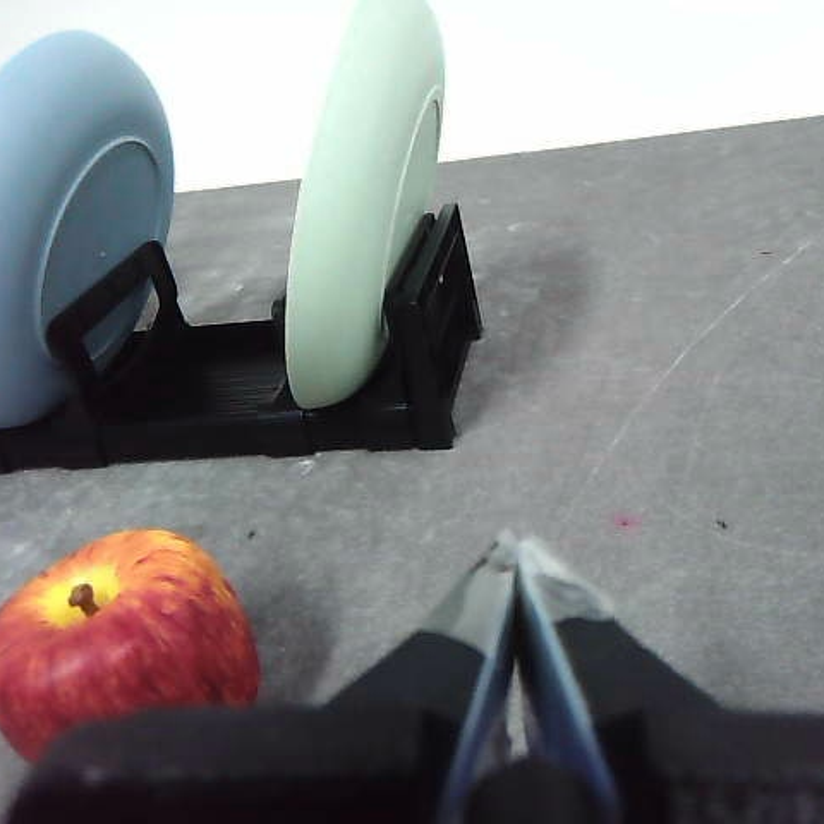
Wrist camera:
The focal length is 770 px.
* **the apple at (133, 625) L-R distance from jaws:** 10.4 cm left
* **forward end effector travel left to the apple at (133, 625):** 6.0 cm
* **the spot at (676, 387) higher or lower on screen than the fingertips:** higher
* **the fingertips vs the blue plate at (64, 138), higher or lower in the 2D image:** lower
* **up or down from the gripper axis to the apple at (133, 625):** down
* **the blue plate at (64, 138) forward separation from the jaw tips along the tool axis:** 22.7 cm
